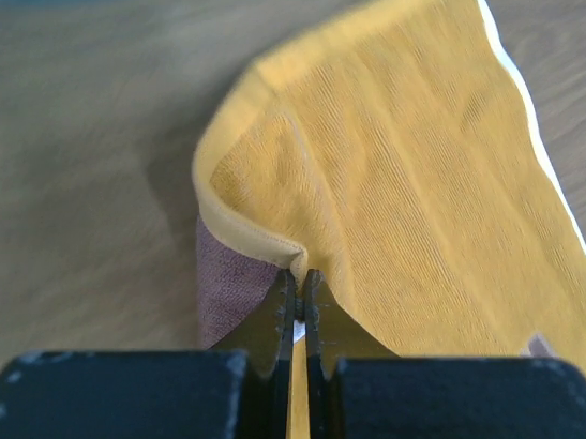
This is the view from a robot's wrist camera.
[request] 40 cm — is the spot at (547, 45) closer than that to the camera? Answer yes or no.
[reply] yes
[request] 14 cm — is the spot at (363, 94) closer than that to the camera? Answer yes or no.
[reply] no
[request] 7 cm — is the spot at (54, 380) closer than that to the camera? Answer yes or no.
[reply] yes
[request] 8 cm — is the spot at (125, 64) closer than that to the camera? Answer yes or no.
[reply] no
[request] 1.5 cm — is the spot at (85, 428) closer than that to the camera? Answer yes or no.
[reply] no
